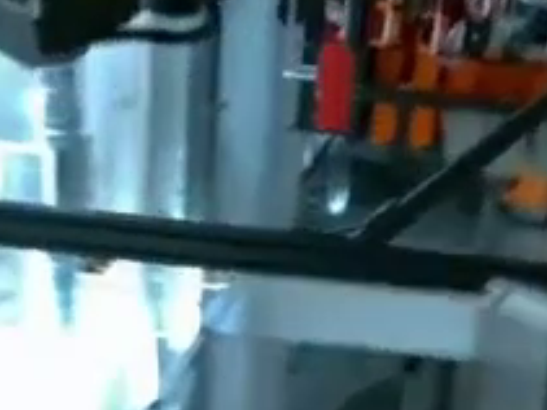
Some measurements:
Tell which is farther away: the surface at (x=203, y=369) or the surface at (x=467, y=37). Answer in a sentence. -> The farther one is the surface at (x=203, y=369).
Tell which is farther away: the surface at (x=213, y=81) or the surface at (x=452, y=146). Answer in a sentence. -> The farther one is the surface at (x=213, y=81).
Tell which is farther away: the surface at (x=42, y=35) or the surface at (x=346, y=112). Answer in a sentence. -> The farther one is the surface at (x=346, y=112).
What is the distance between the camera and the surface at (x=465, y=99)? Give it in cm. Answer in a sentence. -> It's 269 cm away.
